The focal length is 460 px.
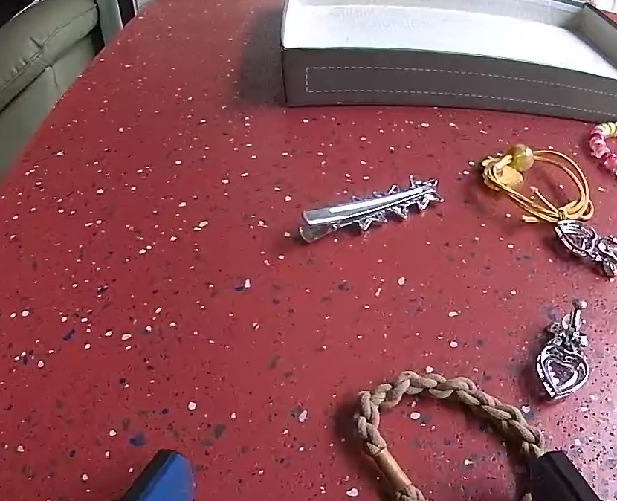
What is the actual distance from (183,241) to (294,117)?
0.100 meters

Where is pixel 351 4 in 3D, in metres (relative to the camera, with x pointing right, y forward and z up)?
(0.034, 0.387, 0.234)

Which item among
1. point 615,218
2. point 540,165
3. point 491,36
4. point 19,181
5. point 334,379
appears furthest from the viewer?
point 491,36

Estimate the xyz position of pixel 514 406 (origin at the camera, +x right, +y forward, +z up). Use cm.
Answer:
(6.0, 11.9, -4.5)

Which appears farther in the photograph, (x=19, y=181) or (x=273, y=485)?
(x=19, y=181)

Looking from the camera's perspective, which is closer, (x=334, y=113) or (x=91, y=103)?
(x=334, y=113)

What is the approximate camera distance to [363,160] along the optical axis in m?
0.214

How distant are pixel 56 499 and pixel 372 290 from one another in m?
0.131

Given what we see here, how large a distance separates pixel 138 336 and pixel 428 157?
0.153 metres

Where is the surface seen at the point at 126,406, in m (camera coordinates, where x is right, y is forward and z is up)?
(-0.061, 0.137, -0.049)

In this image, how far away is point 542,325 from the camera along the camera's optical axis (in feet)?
0.482

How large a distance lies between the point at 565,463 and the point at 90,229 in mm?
207

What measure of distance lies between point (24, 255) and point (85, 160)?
7.2 centimetres

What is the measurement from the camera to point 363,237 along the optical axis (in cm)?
17.9

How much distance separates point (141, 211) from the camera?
203mm

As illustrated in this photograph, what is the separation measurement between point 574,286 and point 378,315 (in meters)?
0.080

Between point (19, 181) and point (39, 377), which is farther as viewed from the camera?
point (19, 181)

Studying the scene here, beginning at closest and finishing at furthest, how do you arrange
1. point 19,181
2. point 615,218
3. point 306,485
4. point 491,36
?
1. point 306,485
2. point 615,218
3. point 19,181
4. point 491,36

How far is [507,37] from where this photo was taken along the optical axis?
33.4 cm

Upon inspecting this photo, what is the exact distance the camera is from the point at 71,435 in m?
0.131

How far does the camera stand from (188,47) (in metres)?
0.345

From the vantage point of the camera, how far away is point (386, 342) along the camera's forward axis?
14.6cm

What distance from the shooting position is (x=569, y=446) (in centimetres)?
11.5
